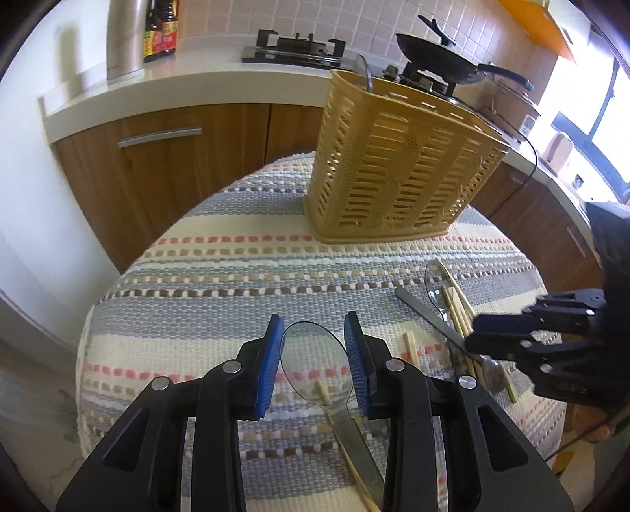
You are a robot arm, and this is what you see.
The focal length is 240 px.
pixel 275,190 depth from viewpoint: 26.2 centimetres.
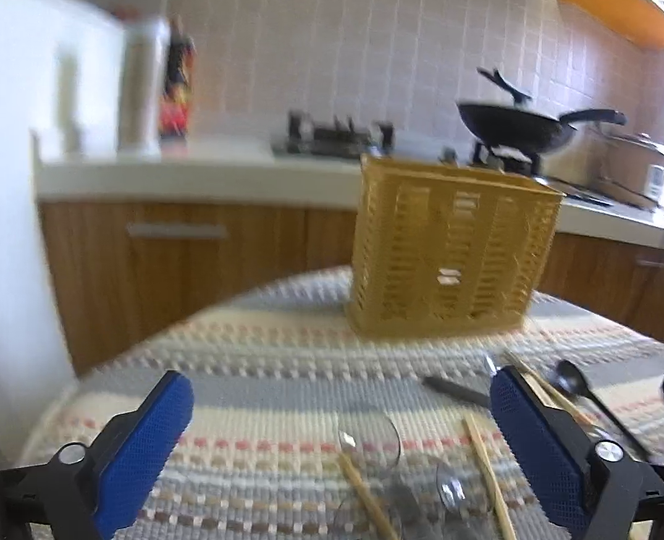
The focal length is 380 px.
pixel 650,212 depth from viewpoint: 87.0 centimetres.
